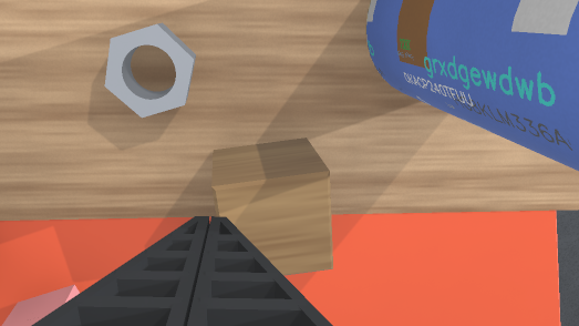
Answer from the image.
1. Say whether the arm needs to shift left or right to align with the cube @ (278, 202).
right
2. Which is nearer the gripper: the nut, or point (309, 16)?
nut
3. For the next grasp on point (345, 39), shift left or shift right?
right
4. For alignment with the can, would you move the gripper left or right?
right
